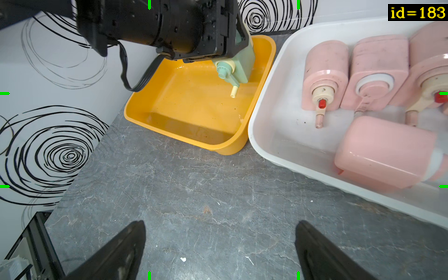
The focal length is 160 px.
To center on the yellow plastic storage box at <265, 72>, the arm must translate right.
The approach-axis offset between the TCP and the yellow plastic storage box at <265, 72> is 23cm.
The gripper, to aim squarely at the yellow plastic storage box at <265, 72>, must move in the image up.
